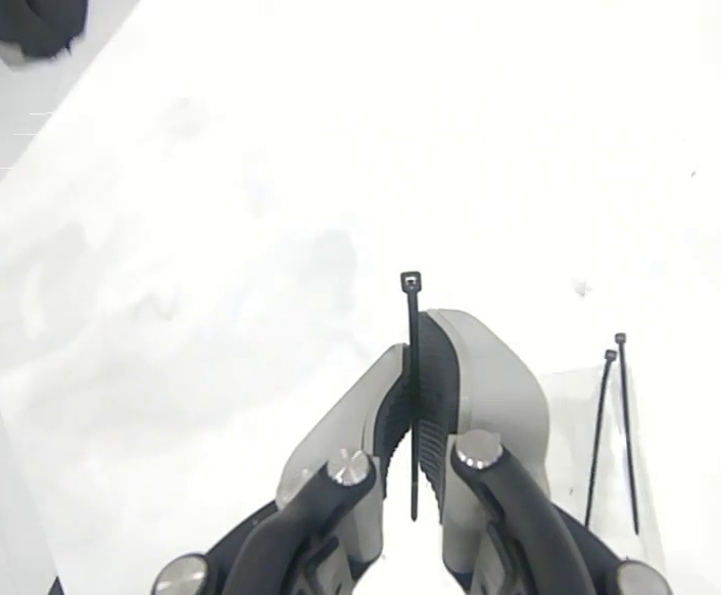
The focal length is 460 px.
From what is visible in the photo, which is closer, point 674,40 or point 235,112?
point 674,40

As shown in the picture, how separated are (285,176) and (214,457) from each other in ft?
0.683

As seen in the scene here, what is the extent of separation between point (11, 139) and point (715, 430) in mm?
2530

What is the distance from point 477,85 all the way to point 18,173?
0.468m

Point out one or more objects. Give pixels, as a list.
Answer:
- thin black zip tie (413, 318)

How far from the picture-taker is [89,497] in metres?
0.355

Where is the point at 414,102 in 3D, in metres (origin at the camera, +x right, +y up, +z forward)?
(0.039, 0.131, 0.322)

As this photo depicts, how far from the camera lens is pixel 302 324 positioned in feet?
1.026

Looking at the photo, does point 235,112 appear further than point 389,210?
Yes

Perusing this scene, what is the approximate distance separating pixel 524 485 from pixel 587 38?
11.61 inches

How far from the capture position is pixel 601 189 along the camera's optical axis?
24.5 centimetres

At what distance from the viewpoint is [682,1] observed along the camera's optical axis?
0.830 feet

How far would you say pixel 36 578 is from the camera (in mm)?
1418

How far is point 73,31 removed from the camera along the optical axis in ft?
0.754

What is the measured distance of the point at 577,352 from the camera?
0.740ft

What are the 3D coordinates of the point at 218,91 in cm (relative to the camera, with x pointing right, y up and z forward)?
(-11.6, 17.0, 41.8)

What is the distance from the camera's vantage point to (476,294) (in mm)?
261

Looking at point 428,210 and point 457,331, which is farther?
point 428,210
